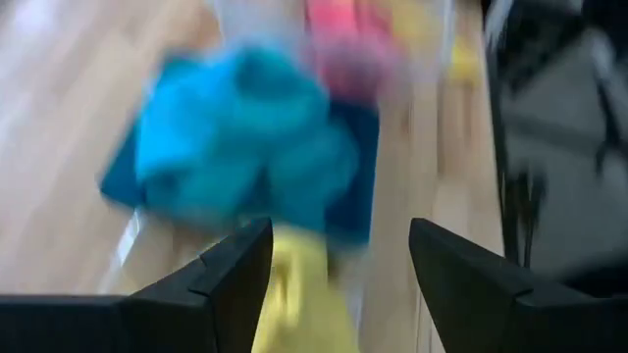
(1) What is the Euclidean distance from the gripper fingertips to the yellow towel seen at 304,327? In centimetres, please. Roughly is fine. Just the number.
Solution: 17
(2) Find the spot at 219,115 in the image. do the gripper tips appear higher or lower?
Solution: lower
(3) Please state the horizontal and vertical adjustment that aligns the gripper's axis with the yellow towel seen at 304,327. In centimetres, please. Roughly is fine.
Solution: 2 to the left; 14 down
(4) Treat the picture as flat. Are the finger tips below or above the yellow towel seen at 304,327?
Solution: above
